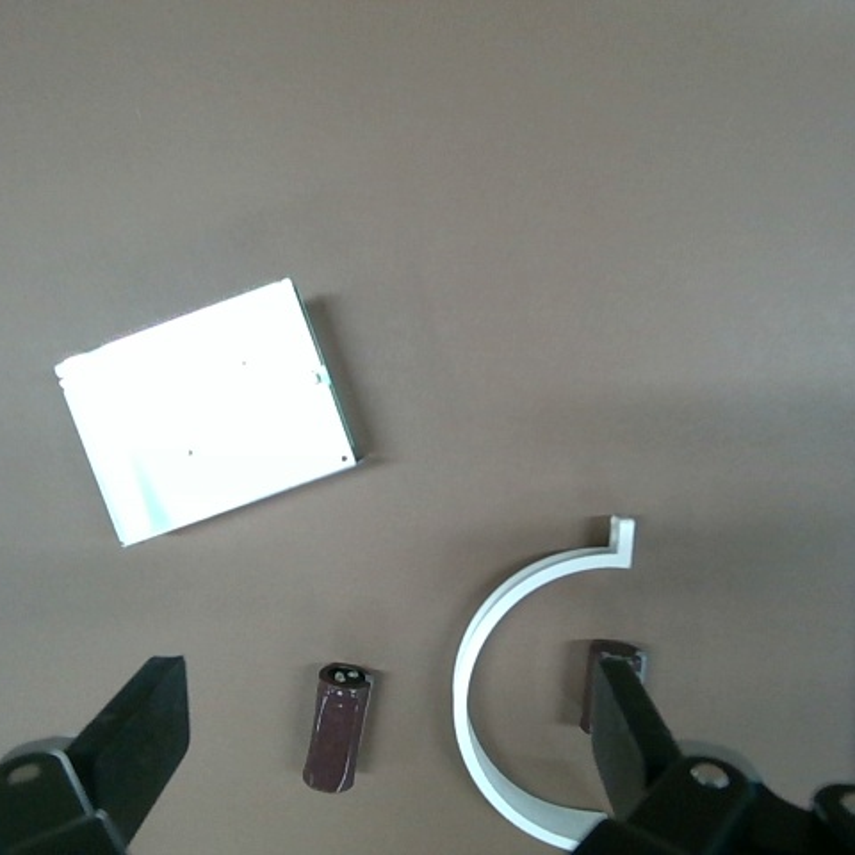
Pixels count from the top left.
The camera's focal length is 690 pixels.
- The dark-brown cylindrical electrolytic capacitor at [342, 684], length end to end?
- Best guess, 66 mm.
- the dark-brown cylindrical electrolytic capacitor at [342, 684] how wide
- Maybe 27 mm.
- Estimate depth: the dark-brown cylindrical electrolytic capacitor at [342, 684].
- The camera is 373 mm from the dark-brown cylindrical electrolytic capacitor at [342, 684].
